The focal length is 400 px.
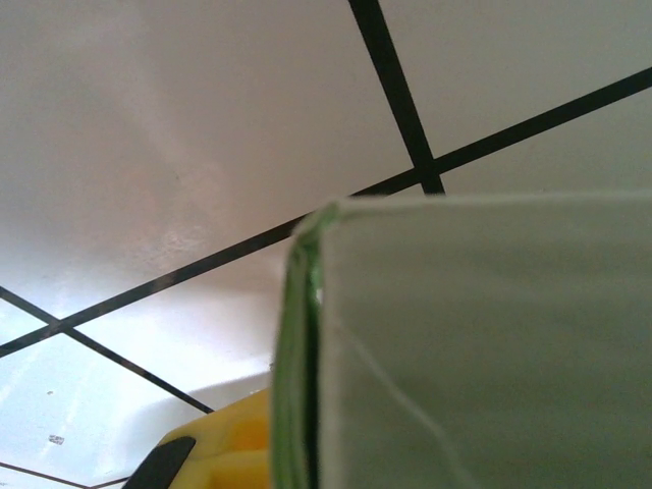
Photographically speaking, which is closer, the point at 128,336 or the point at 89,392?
the point at 128,336

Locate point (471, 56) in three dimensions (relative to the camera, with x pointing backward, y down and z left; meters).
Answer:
(-0.064, -0.030, -0.023)

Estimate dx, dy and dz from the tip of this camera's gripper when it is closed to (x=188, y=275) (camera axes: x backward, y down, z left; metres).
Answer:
(-0.001, -0.027, 0.033)

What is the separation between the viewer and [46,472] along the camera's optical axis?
7.00 inches

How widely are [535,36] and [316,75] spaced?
3.5 cm

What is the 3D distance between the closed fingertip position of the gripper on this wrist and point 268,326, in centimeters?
2.7

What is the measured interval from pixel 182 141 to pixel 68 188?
2.5 centimetres

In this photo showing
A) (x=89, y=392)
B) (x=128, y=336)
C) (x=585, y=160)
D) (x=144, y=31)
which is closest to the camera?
(x=144, y=31)

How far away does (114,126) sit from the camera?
0.223 ft

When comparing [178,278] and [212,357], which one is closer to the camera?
[178,278]

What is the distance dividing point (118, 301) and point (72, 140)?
4.5 cm

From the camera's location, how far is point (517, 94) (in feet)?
0.226

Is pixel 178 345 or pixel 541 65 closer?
pixel 541 65

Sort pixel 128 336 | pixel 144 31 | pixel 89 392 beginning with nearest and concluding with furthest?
pixel 144 31, pixel 128 336, pixel 89 392

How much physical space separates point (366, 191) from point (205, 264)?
4.1 centimetres

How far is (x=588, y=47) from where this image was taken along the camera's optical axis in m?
0.064

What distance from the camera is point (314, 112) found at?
69 mm

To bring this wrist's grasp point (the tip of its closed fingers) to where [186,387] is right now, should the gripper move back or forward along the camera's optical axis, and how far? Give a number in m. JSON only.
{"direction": "forward", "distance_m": 0.039}

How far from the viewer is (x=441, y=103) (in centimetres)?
6.9

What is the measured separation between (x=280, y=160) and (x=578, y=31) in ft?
0.172

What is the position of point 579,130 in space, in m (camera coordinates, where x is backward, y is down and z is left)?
(-0.075, -0.022, -0.048)

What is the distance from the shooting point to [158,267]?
0.303ft

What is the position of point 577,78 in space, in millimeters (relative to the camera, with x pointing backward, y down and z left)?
(-68, -28, -43)

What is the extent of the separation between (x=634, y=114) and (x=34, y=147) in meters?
0.108

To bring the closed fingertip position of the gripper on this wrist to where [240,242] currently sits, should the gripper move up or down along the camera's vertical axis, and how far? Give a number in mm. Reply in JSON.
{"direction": "up", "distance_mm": 35}

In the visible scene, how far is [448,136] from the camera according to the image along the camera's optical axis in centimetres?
7.4

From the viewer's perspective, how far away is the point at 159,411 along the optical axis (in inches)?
5.64
